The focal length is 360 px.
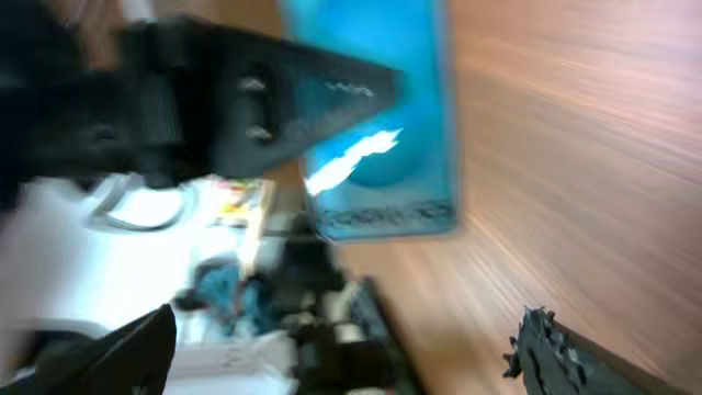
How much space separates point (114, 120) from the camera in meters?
0.153

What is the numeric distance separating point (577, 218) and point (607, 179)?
0.038 m

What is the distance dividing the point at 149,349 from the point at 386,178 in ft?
0.379

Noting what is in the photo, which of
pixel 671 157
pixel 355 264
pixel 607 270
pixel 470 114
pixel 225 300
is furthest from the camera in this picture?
pixel 225 300

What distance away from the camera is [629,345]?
0.816ft

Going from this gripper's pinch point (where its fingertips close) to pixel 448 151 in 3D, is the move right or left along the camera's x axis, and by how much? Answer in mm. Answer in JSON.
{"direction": "right", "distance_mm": 45}

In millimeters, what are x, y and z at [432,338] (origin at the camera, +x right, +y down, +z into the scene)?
(106, 177, 442)

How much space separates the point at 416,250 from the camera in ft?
1.621

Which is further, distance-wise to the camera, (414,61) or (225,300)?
(225,300)

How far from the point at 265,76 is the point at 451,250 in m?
0.342

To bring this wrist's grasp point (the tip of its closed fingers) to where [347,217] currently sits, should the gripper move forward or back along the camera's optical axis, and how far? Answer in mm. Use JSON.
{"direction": "forward", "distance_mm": 79}

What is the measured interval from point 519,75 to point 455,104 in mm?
94

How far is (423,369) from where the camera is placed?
45.0cm

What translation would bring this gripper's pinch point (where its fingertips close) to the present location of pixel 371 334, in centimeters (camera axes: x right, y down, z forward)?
(3.4, 16.5, 42.1)

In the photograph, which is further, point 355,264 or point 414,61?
point 355,264

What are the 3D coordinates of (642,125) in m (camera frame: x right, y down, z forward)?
(0.215, -0.052, 0.257)

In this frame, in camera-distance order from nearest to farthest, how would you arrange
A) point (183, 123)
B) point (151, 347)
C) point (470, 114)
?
1. point (151, 347)
2. point (183, 123)
3. point (470, 114)

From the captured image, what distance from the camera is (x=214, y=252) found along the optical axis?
2489 millimetres

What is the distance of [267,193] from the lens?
2.162 m

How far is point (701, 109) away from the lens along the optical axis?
22.8 cm

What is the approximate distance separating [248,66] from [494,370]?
0.359 meters

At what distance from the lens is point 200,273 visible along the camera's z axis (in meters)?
2.399

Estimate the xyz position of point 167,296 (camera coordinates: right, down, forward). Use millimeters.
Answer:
(-1256, 700, 2462)

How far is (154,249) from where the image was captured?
243.0 centimetres

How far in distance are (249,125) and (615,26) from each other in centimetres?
30.7

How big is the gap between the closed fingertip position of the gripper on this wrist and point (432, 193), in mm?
89
